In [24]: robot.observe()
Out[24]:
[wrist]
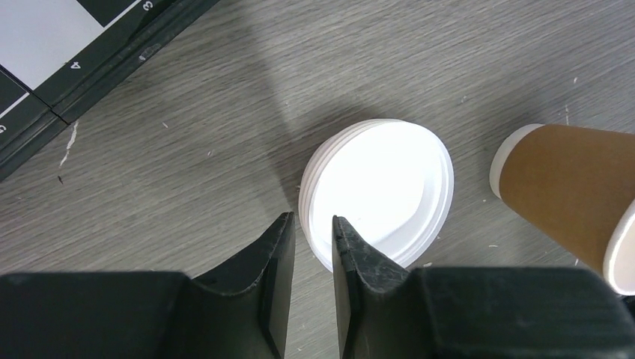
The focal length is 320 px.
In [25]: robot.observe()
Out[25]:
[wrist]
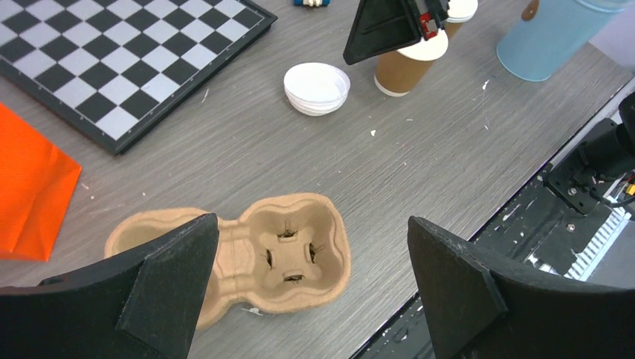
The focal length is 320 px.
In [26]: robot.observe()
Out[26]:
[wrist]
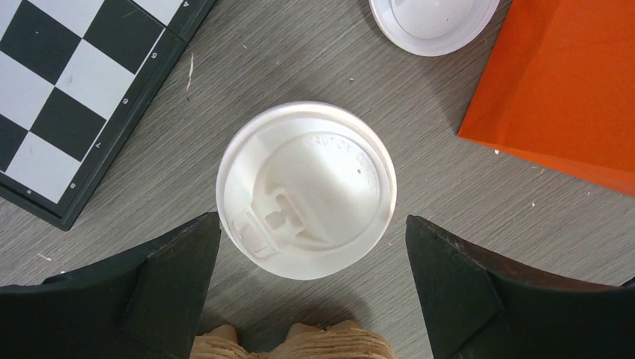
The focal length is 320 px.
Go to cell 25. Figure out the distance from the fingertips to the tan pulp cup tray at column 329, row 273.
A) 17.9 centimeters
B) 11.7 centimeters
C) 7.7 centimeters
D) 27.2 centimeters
A)
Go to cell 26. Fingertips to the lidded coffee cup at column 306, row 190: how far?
1.4 centimeters
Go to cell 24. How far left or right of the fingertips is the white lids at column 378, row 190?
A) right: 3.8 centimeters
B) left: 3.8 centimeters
A)
